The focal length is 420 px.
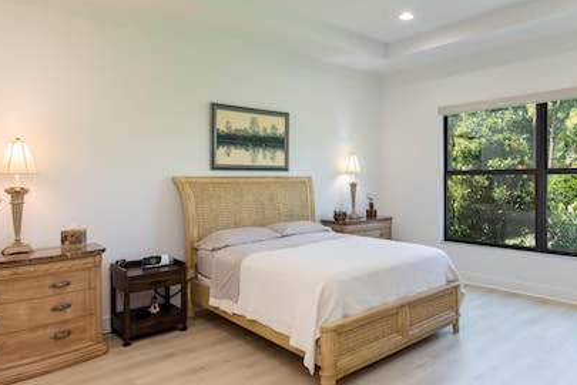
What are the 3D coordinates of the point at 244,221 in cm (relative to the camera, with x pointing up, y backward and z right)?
(-30, -445, -43)

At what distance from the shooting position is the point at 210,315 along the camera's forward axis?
13.7 ft

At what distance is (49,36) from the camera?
3581mm

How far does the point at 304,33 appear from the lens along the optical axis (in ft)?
14.1

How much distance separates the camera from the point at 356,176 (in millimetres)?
5676

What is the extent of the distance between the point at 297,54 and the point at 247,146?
130 centimetres

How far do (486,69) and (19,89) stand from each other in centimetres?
458

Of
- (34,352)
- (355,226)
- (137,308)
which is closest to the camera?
(34,352)

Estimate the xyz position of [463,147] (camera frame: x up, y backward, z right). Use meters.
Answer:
(0.58, -5.11, 2.27)

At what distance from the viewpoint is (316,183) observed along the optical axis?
525 cm

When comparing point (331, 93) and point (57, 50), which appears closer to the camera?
point (57, 50)

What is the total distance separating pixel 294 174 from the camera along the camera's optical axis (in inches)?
198

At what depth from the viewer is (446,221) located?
209 inches

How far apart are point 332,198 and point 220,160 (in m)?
1.66

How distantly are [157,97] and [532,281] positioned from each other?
14.3 ft

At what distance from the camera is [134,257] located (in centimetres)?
399

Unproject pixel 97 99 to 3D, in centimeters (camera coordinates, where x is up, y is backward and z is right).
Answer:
(80, -380, -159)

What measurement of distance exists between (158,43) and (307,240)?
230 cm

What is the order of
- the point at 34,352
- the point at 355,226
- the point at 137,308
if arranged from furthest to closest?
the point at 355,226 → the point at 137,308 → the point at 34,352

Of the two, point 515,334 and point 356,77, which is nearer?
point 515,334

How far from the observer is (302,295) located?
9.05 ft

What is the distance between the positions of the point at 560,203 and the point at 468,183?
1.13 meters

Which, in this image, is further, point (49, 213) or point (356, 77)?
point (356, 77)
